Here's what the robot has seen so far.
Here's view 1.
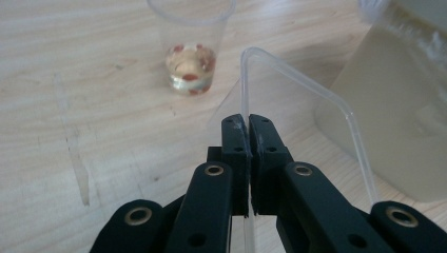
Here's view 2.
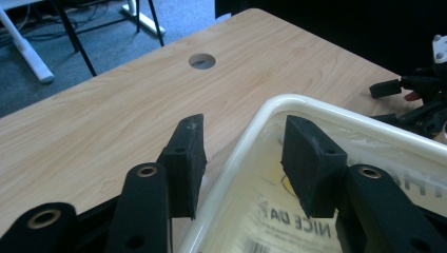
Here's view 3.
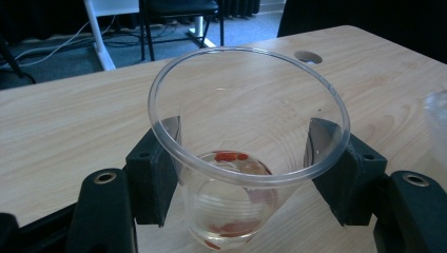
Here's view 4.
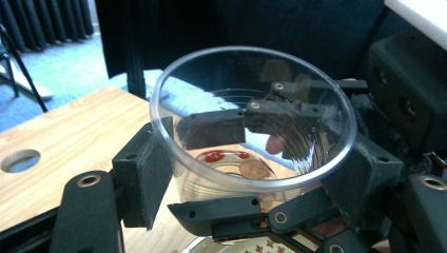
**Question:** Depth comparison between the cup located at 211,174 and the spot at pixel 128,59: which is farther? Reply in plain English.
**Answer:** Of the cup located at 211,174 and the spot at pixel 128,59, the more distant from the viewpoint is the spot at pixel 128,59.

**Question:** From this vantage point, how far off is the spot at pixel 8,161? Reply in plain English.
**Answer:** From where the picture was taken, the spot at pixel 8,161 is about 357 mm away.

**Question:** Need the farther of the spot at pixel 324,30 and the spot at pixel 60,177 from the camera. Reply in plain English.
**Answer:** Ranking the spot at pixel 324,30 and the spot at pixel 60,177 by depth, the farther comes out as the spot at pixel 324,30.

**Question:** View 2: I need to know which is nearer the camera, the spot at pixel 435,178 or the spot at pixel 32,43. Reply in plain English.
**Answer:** Of the two, the spot at pixel 435,178 and the spot at pixel 32,43, the one nearest the camera is the spot at pixel 435,178.

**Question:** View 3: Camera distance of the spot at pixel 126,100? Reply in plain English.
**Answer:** The spot at pixel 126,100 is at a depth of 272 mm.

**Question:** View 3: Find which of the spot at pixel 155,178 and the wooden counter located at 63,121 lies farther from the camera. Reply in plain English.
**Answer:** Depth comparison of the spot at pixel 155,178 and the wooden counter located at 63,121: the farther is the wooden counter located at 63,121.

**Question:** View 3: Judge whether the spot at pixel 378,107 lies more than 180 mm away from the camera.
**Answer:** yes

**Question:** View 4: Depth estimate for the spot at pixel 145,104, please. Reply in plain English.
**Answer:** From the look of it, the spot at pixel 145,104 is 524 mm from the camera.

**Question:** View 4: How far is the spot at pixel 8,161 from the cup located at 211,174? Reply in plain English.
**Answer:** From the spot at pixel 8,161 to the cup located at 211,174 it is 435 mm.

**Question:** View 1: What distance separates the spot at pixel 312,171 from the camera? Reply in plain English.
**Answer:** The spot at pixel 312,171 appears at a camera distance of 73 mm.

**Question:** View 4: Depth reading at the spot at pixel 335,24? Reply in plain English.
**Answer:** The z-distance from the camera to the spot at pixel 335,24 is 971 mm.

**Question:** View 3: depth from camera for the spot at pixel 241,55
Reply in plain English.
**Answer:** The spot at pixel 241,55 lies at roughly 115 mm from the camera.

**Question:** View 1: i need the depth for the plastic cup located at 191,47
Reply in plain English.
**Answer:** The estimated depth of the plastic cup located at 191,47 from the camera is 200 mm.

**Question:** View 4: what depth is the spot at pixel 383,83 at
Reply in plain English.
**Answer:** From the look of it, the spot at pixel 383,83 is 105 mm from the camera.

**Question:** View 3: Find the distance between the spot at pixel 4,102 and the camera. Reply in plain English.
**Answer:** The distance from the camera to the spot at pixel 4,102 is 251 mm.

